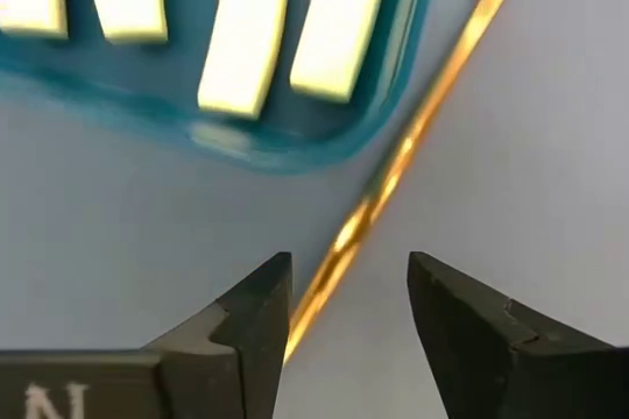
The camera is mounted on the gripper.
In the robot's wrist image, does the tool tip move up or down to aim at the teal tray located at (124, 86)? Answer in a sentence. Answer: Going by the hand-eye camera, the hand must shift toward the teal tray up.
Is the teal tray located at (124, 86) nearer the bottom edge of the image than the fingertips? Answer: No.
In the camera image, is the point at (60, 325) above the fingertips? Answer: No.
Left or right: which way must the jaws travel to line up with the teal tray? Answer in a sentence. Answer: The side of the gripper that the teal tray is on is the left.
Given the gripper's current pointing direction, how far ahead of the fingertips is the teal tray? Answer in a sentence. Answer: Measured along the approach axis, the fingertips are short of the teal tray by 4.9 cm.
